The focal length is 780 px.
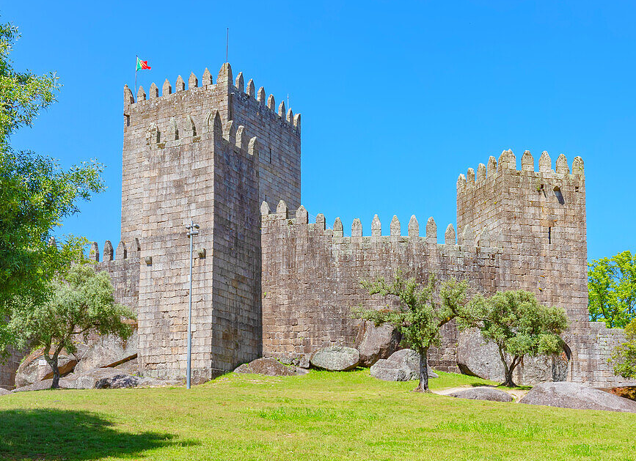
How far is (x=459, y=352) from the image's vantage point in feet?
106

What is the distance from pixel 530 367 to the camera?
3175cm

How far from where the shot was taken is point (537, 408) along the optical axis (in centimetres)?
2122

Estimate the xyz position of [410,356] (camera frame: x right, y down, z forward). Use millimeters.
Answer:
(3576, 4883, 30084)

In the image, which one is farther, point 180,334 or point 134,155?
point 134,155

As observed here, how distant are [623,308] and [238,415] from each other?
33.9 metres

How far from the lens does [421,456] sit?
14.2 meters

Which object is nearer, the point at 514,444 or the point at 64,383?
the point at 514,444

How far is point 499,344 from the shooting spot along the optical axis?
92.0ft

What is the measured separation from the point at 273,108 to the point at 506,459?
34.9 meters

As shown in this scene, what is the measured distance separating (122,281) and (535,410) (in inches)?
828

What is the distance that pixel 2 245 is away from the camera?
14357mm

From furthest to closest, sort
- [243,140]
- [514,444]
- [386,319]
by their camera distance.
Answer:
[243,140]
[386,319]
[514,444]

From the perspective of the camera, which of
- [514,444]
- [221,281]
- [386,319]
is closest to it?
[514,444]

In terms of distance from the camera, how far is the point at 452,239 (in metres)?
34.5

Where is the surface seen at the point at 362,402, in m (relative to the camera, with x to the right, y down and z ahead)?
(1.23, 4.84, 21.76)

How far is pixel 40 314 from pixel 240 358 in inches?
305

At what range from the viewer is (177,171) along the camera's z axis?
30.9m

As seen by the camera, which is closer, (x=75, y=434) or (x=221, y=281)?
(x=75, y=434)

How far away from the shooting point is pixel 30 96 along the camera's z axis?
15362mm

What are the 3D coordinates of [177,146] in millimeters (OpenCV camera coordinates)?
(-5602, -3340, 31175)

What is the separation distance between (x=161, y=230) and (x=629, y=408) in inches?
707

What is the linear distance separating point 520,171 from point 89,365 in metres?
20.8
